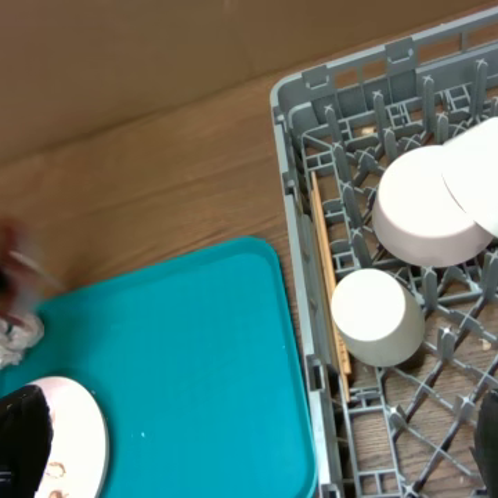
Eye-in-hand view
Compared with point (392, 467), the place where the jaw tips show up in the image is higher.
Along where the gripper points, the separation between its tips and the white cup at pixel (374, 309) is 0.217 meters.
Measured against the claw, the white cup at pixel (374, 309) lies right.
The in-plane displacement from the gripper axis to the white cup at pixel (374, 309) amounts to 0.083 meters to the right and 0.112 meters down.
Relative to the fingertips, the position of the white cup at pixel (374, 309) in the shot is higher.
